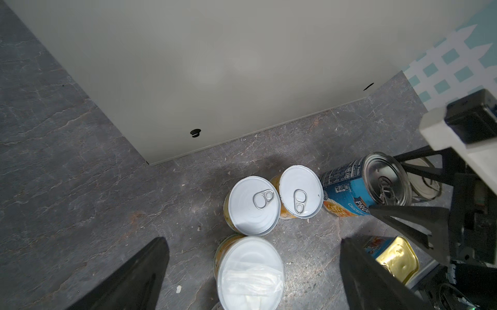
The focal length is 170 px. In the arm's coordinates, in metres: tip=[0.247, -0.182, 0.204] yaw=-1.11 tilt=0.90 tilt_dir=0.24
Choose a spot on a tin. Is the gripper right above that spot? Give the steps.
Tin: pixel (370, 181)
Where the gripper would land: (216, 235)
Offset right in the image ≈ 0.200 m
Offset up in the image ≈ 0.066 m
Image right, in the arm's axes = (cos(yaw), sin(yaw)) = (cos(-1.11), sin(-1.11)) = (0.445, -0.896)
Image up, in the arm's axes = (-sin(yaw), cos(yaw)) = (0.896, 0.445)
Move = offset right × image right + offset up × image up = 0.200 × (0.445, -0.896) + 0.066 × (0.896, 0.445) = (0.148, -0.150) m
New position = tip + move = (0.247, -0.182) + (0.148, -0.150) = (0.395, -0.332) m
Length of the move = √(0.148² + (-0.150)²) = 0.211 m
Lined up (within 0.02 m)? 0.211 ≥ 0.02, so no
